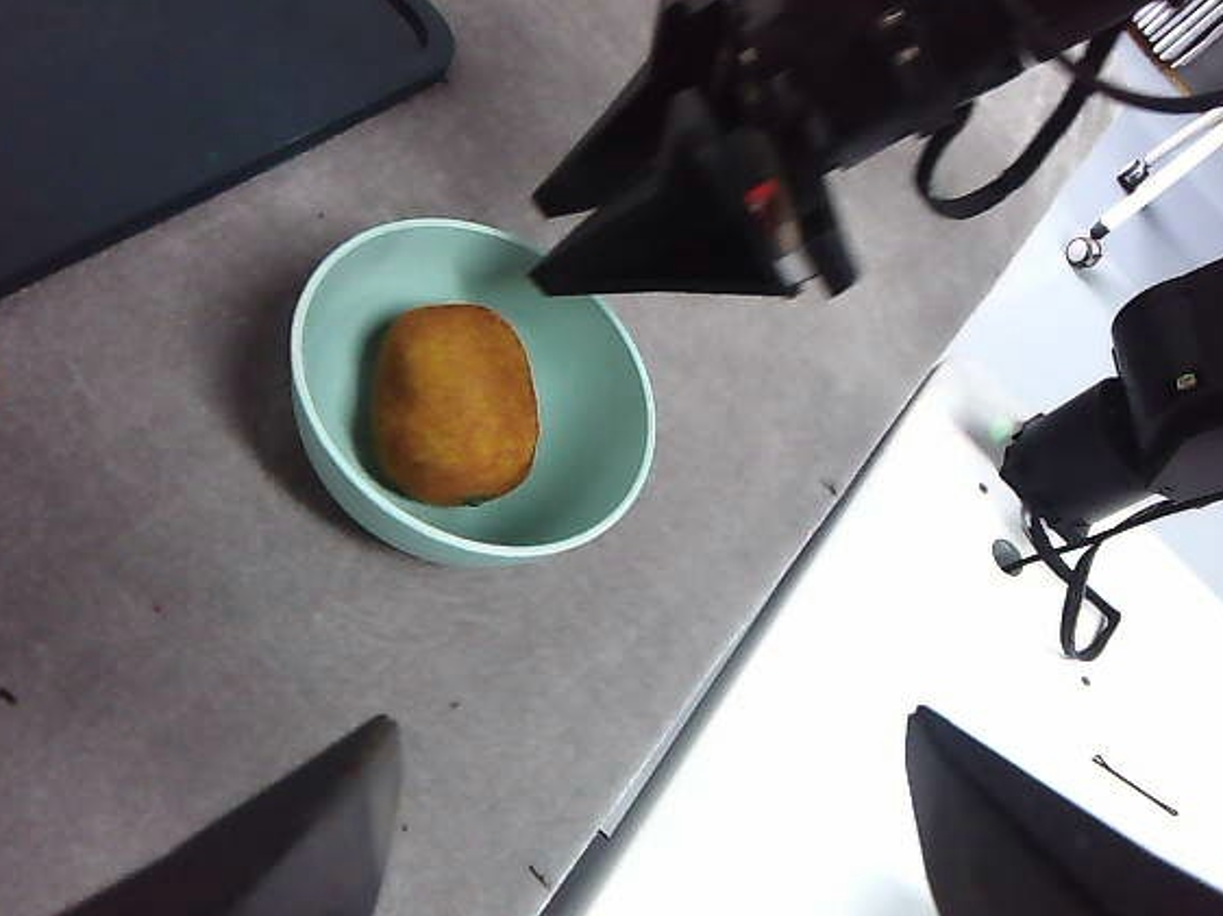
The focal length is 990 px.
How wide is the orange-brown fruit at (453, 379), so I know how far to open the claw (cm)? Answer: 5.3
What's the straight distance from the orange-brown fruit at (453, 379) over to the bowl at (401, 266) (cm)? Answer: 4.5
